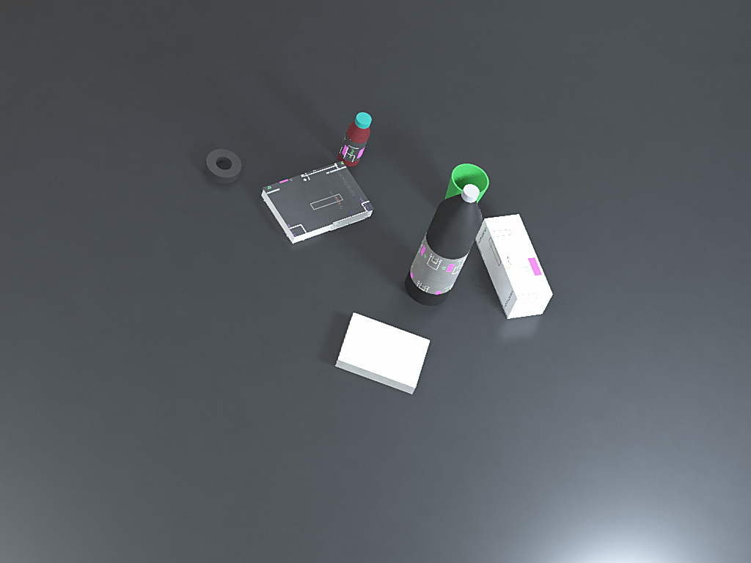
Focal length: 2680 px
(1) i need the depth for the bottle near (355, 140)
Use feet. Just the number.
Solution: 17.1
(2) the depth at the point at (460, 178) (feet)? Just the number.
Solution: 17.1
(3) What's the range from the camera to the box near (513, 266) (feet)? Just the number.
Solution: 16.9
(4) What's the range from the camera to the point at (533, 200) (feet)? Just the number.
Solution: 17.5
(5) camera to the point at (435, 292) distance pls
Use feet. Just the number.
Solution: 16.7
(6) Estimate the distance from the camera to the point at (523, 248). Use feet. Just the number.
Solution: 17.0
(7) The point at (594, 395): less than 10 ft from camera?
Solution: no
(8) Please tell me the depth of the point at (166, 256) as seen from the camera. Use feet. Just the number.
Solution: 16.5
